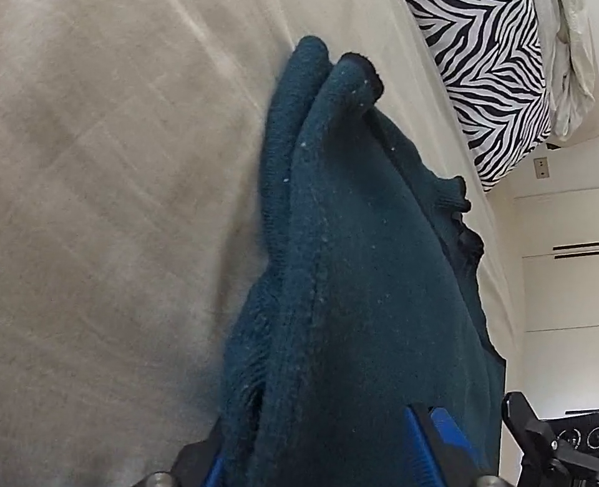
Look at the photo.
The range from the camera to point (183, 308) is 4 in.
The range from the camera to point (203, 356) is 4 in.
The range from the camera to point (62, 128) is 3 in.
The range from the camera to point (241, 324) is 4 in.
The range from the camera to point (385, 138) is 8 in.
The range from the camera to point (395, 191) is 8 in.
